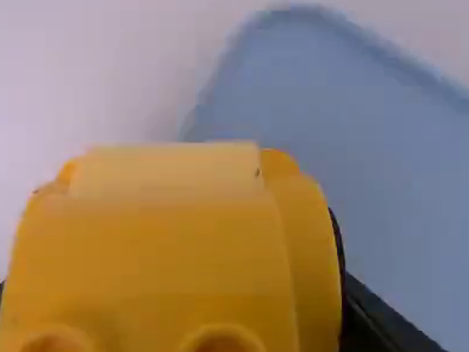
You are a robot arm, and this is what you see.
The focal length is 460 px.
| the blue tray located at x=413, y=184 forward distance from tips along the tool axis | 10.4 centimeters |
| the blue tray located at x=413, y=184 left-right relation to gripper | right |
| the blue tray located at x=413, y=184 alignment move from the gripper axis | 10.3 centimeters right / 3.9 centimeters down |
